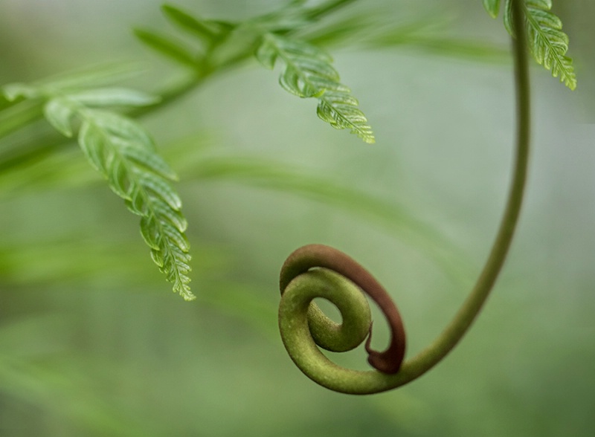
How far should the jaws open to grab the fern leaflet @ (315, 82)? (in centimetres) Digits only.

0.6

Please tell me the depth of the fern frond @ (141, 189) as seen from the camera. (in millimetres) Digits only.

143

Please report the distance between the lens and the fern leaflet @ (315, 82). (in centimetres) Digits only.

14.1

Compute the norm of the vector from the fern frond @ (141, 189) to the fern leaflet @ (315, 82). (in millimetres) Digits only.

27

